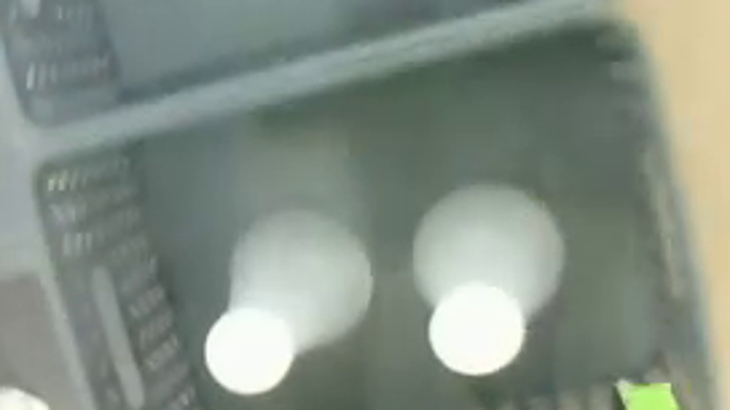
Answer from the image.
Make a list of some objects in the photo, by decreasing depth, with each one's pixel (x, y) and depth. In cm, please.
white bottle: [299, 280], 49.6 cm
white bottle: [487, 258], 46.5 cm

